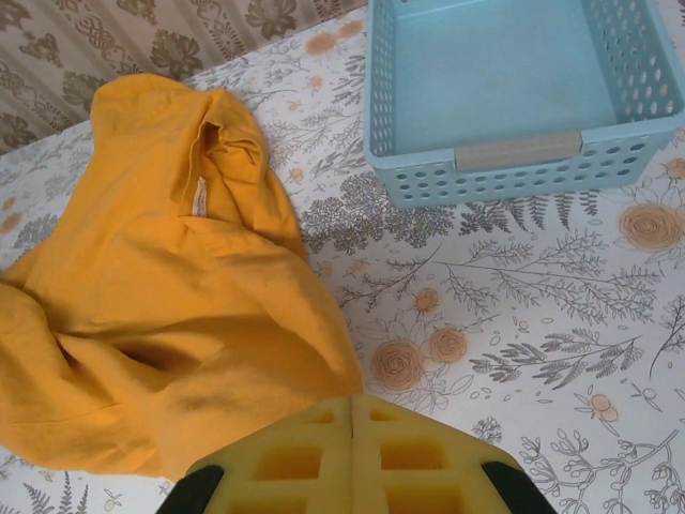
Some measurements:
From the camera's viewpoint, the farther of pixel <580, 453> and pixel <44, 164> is pixel <44, 164>.
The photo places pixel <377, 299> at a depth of 34.5 centimetres.
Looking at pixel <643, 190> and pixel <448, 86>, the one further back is pixel <448, 86>.
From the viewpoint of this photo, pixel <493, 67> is 41.4 centimetres away.
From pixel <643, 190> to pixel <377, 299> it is 22.5 centimetres.
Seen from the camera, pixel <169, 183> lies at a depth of 41.1 centimetres.
